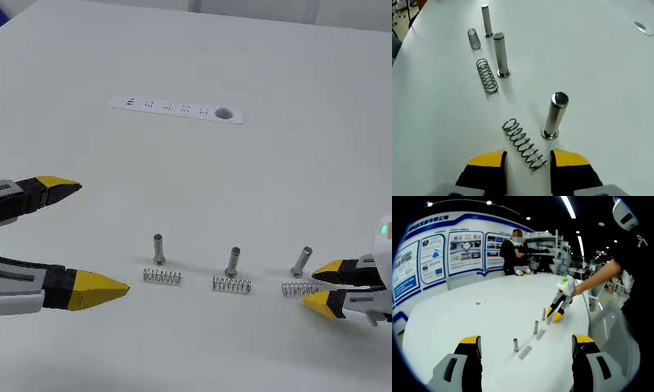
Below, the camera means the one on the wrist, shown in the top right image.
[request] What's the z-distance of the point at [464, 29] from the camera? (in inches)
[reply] 10.6
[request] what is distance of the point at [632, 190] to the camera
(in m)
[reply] 0.099
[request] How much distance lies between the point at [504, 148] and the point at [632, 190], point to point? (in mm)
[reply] 132
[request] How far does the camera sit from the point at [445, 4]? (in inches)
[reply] 15.6
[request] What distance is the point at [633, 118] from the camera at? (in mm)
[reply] 145
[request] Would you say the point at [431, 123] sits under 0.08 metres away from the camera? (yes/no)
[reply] No.
